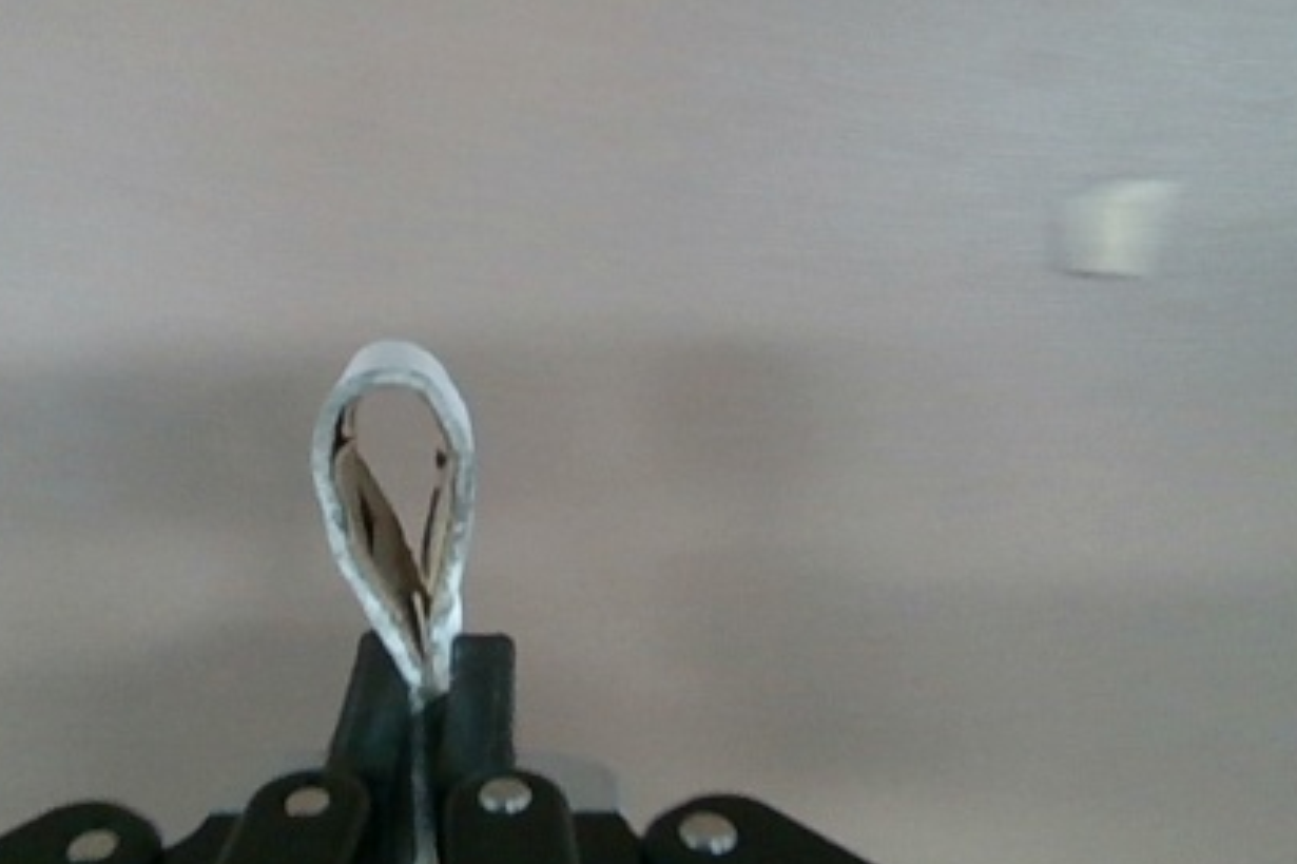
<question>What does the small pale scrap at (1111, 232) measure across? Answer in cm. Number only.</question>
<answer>1.8</answer>
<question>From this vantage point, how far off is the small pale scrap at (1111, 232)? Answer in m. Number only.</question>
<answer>0.207</answer>
